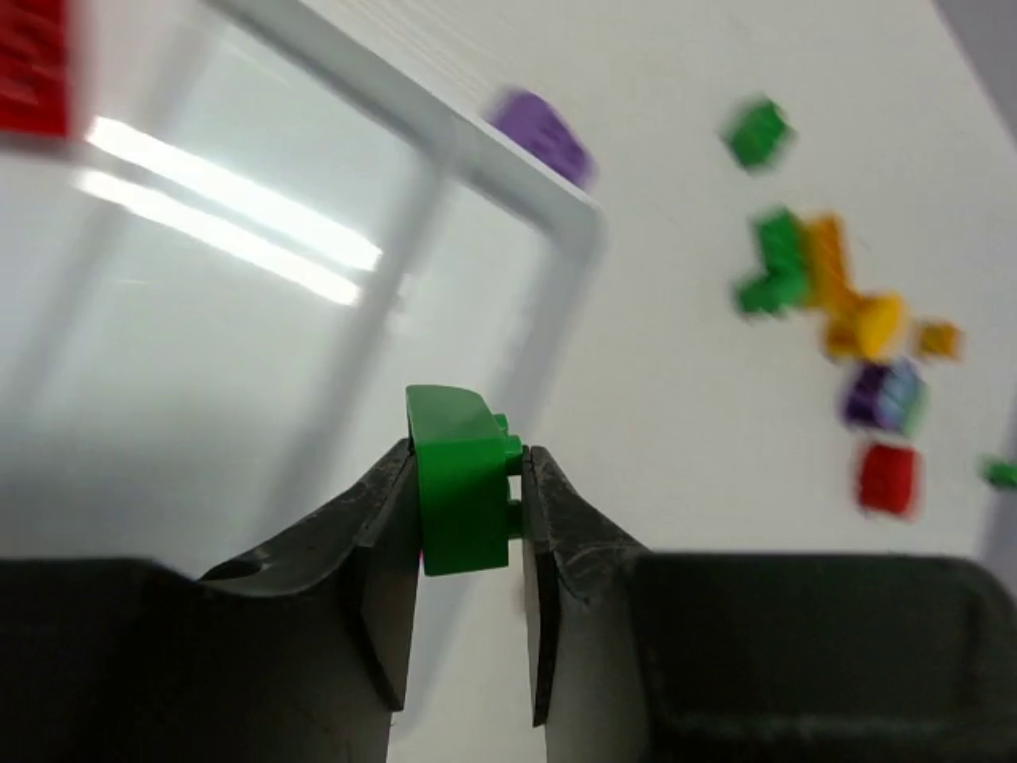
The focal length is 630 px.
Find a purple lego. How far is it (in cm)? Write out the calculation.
Pixel: (525, 118)
Edges: (504, 102), (591, 167)
Apparent size = sqrt((591 - 504)^2 + (167 - 102)^2) = 109 px
Real size: about 5.6 cm
Depth = focal length * real size / apparent size = 630 * 5.6 / 109 = 32.4 cm
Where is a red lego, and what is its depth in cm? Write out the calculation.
Pixel: (887, 477)
Edges: (884, 511), (893, 447)
Apparent size = sqrt((893 - 884)^2 + (511 - 447)^2) = 65 px
Real size: about 5.5 cm
Depth = focal length * real size / apparent size = 630 * 5.5 / 65 = 53.3 cm
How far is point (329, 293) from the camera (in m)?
0.279
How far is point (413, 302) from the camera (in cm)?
30.1
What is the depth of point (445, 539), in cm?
13.6
